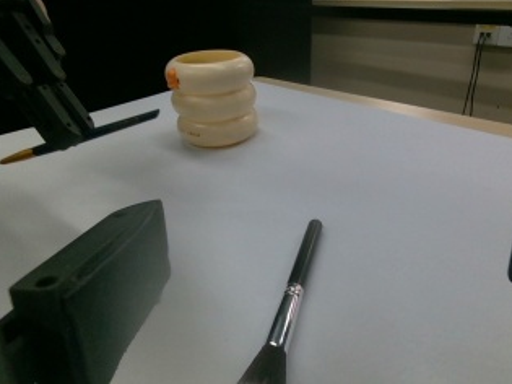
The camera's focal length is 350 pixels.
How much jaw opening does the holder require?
96 mm

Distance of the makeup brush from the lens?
219 mm

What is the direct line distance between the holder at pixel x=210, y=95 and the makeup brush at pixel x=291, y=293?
263 mm

